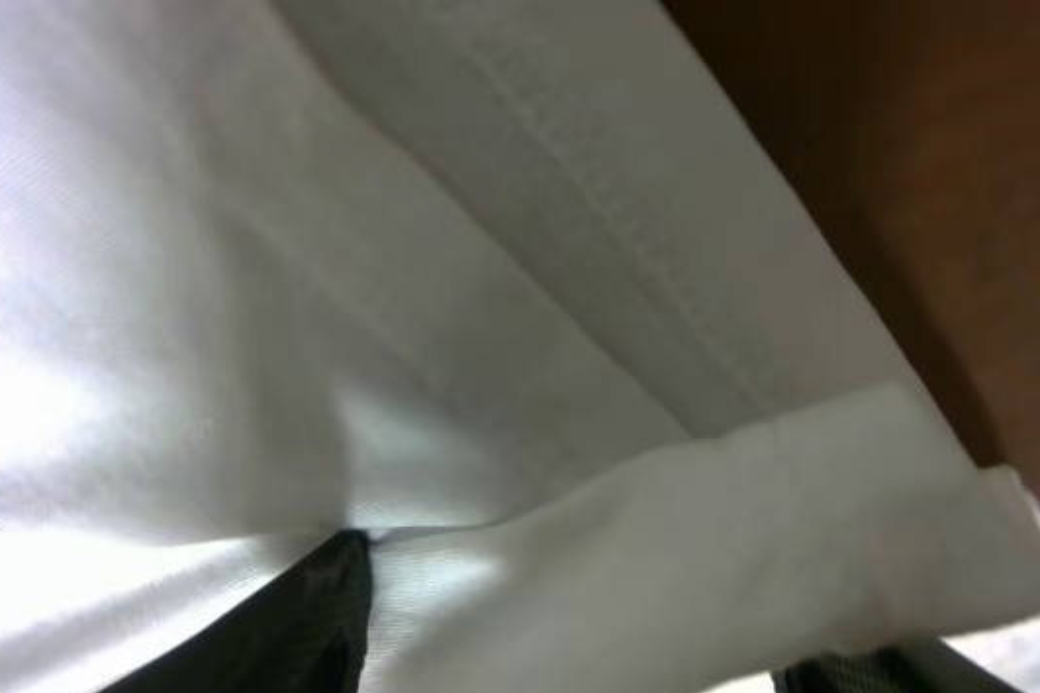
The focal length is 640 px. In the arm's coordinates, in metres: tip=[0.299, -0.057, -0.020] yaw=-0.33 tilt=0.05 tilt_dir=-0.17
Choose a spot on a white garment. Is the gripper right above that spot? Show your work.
White garment: pixel (388, 261)
Spot straight below the gripper: (562, 582)
Gap right in the picture ≈ -0.019 m
Gap up in the picture ≈ 0.050 m
Picture right, in the arm's axes = (cos(yaw), sin(yaw)) = (cos(-0.33), sin(-0.33)) = (0.946, -0.324)
Picture up, in the arm's axes = (-sin(yaw), cos(yaw)) = (0.324, 0.946)
Move = gap right × picture right + gap up × picture up = -0.019 × (0.946, -0.324) + 0.050 × (0.324, 0.946) = (-0.002, 0.053) m
New position = tip + move = (0.299, -0.057) + (-0.002, 0.053) = (0.297, -0.004) m
Distance to move = √((-0.002)² + 0.053²) = 0.053 m
Lined up (within 0.02 m)? 0.053 ≥ 0.02, so no
